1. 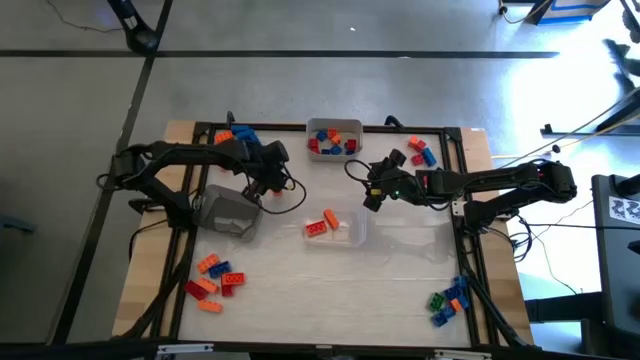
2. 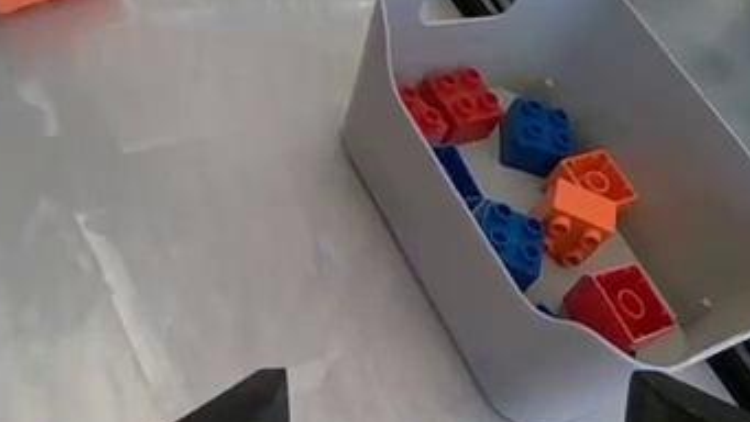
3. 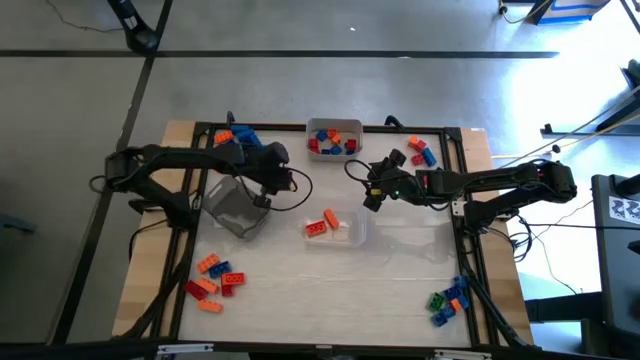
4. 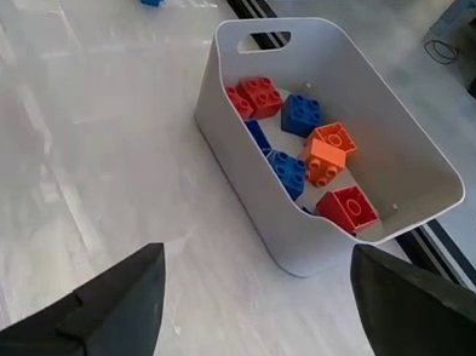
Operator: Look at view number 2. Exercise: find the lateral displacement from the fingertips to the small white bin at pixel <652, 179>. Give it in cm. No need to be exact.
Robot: right: 12cm
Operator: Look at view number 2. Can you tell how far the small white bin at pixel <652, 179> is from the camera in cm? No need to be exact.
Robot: about 35cm
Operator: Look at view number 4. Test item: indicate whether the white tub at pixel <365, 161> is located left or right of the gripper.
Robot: right
